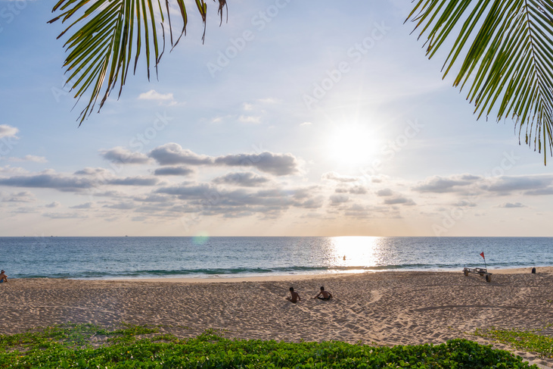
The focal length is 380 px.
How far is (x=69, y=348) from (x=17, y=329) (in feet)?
13.6

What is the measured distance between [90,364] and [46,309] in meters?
11.7

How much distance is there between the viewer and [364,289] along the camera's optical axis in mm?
20399

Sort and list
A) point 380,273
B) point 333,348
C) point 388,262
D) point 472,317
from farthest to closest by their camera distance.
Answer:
point 388,262 > point 380,273 > point 472,317 > point 333,348

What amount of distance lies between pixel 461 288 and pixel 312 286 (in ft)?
26.1

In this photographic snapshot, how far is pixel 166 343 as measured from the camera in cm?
871

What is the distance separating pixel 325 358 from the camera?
18.8 feet

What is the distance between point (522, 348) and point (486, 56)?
29.4 feet

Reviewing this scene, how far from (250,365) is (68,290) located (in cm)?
1848

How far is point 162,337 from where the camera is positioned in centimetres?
1010

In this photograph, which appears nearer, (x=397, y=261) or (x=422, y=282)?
(x=422, y=282)

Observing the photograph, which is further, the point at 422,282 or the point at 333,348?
the point at 422,282

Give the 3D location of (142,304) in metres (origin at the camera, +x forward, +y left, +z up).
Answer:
(15.88, 5.44, -4.91)

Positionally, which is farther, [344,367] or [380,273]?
[380,273]

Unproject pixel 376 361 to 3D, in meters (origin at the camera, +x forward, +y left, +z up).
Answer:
(5.30, -1.41, -2.50)

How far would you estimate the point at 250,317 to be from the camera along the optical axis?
1342cm

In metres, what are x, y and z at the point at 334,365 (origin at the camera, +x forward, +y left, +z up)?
(5.24, -0.82, -2.51)

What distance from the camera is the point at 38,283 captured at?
25.1m

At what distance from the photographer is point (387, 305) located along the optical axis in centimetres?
1556

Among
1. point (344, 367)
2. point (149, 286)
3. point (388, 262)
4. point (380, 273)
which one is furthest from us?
point (388, 262)

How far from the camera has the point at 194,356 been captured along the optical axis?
5.98 meters

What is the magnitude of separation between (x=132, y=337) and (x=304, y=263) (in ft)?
151

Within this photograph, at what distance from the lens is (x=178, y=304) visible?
632 inches
